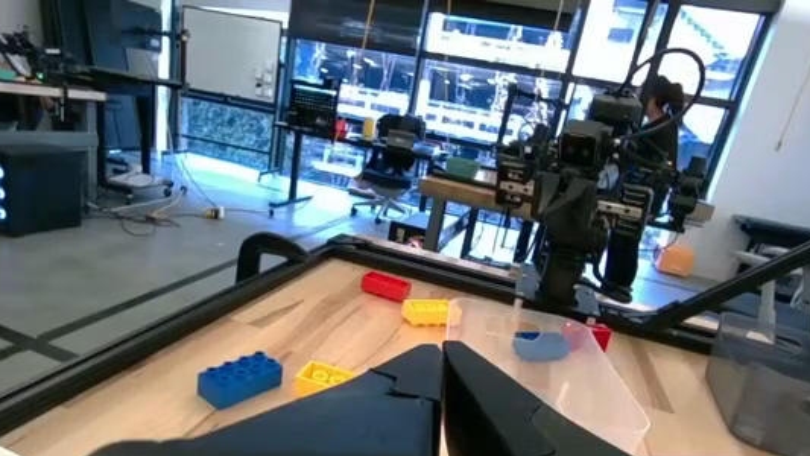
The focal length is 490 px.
Q: To check whether a tray fits between them, you run a ruler from the yellow block @ (424, 312) toward the blue block @ (234, 380). Which way in the picture does it point, right or left?
A: left
Q: Counting pixel columns from the left edge, does the blue block @ (234, 380) come after the middle column?
A: no
Q: Does the blue block @ (234, 380) fail to be farther from the lens than the red block @ (380, 286)?
A: yes
